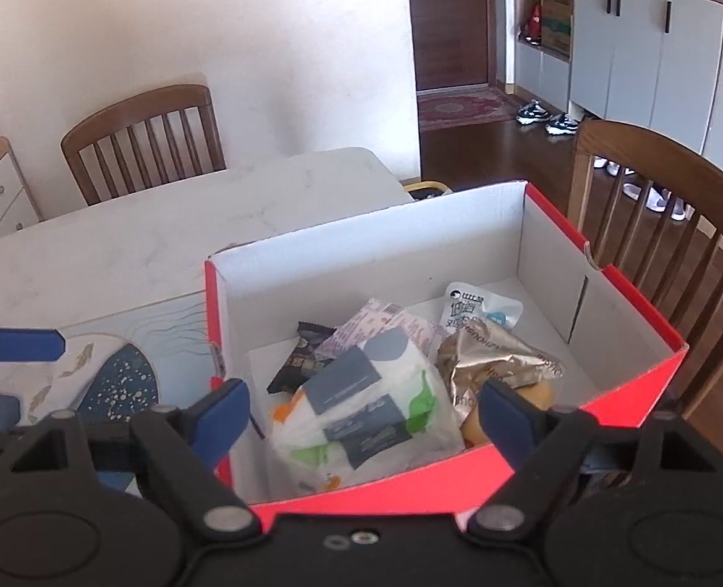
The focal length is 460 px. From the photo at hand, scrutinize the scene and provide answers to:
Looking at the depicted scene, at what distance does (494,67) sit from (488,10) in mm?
412

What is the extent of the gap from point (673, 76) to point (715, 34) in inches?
12.62

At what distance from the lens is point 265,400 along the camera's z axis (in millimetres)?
361

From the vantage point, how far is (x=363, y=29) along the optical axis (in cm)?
114.6

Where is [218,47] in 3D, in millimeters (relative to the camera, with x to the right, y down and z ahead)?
(-393, -669, 1086)

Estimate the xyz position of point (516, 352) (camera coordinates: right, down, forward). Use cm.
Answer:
(10.5, 4.0, 29.9)

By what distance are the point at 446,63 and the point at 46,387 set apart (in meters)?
3.026

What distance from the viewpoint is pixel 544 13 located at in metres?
2.141

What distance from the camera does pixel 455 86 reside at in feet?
9.521

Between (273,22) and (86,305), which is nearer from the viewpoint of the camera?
(86,305)

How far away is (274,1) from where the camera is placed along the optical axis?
1.039 meters

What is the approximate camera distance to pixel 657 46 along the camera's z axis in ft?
4.756

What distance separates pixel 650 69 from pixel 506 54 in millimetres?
1267

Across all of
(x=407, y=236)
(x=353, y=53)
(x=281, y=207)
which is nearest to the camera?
(x=407, y=236)

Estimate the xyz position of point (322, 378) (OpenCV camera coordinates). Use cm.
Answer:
(-2.4, 5.3, 28.4)

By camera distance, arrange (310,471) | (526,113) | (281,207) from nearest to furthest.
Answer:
(310,471), (281,207), (526,113)

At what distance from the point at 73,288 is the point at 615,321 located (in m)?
0.593

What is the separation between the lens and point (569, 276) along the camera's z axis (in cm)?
33.8

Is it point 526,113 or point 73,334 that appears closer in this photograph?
point 73,334

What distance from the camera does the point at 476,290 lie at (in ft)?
1.282

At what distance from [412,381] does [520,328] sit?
0.167m

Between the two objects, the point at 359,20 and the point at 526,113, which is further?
the point at 526,113

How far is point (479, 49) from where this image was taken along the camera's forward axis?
108.21 inches
